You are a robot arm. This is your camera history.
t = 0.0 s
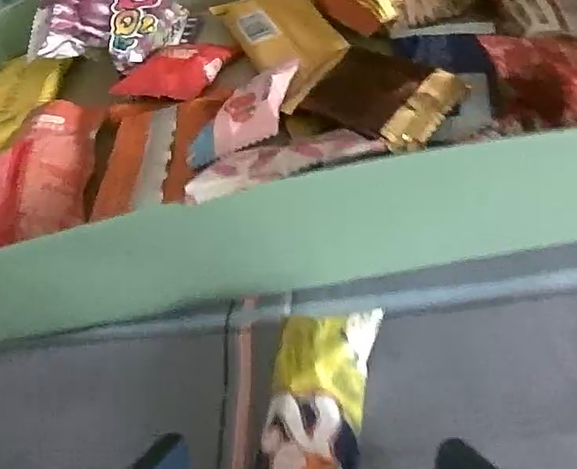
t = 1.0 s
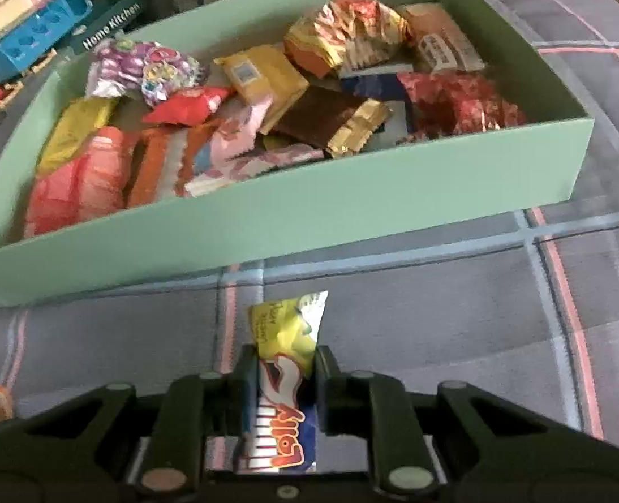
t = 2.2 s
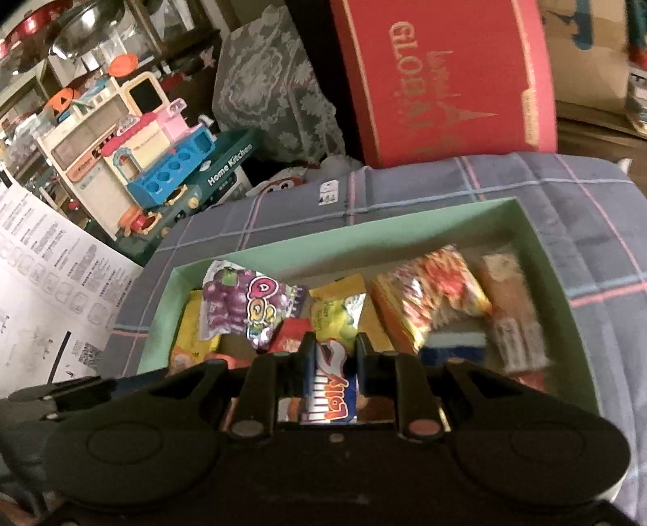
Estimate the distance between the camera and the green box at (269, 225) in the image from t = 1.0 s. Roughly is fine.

198 millimetres

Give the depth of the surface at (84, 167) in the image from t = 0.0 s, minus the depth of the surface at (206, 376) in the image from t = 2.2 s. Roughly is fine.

194 millimetres

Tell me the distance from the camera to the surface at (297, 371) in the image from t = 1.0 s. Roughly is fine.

133 millimetres

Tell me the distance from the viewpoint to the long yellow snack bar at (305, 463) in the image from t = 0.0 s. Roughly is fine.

156 millimetres

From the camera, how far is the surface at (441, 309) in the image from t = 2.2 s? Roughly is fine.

221 millimetres

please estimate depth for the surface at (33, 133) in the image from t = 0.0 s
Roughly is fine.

285 millimetres

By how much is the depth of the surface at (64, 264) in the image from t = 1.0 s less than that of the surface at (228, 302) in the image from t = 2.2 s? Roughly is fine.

51 millimetres

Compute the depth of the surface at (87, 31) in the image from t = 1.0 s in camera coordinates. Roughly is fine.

717 millimetres

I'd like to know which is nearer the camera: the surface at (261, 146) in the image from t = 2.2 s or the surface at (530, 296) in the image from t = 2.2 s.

The surface at (530, 296) in the image from t = 2.2 s

